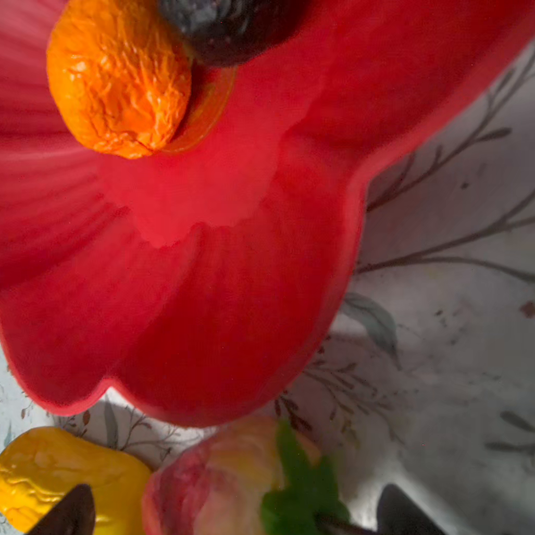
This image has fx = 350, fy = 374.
Prompt: Is it true that advancing the gripper 30 mm would make its fingertips undershoot the red flower-shaped fruit bowl at column 162, row 272?
Response: Yep.

Prompt: Are the robot's fingers to the left of the red flower-shaped fruit bowl at column 162, row 272?
Response: Nope.

Prompt: compared to the red flower-shaped fruit bowl at column 162, row 272, is the dark avocado at column 228, row 31 farther from or closer to the camera?
Response: Closer.

Prompt: In image coordinates, must the dark avocado at column 228, row 31 move up or down to reach the red flower-shaped fruit bowl at column 162, row 272?
Response: Down.

